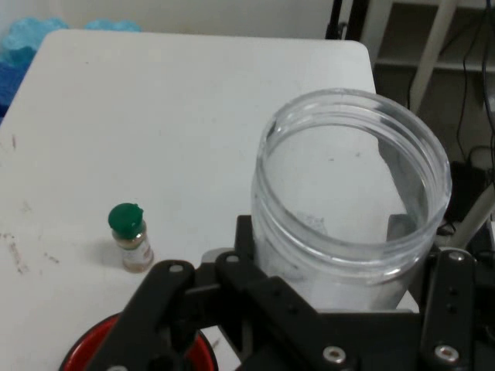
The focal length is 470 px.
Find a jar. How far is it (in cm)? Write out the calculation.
Pixel: (128, 224)
Edges: (116, 241), (146, 233)
Apparent span = sqrt((146 - 116)**2 + (241 - 233)**2) = 31 px
Actual span ~ 3.3 cm
Distance from the camera = focal length * actual span / apparent span = 470 * 3.3 / 31 = 50.0 cm
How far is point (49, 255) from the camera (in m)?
0.59
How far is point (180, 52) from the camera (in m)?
0.85
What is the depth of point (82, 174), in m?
0.68
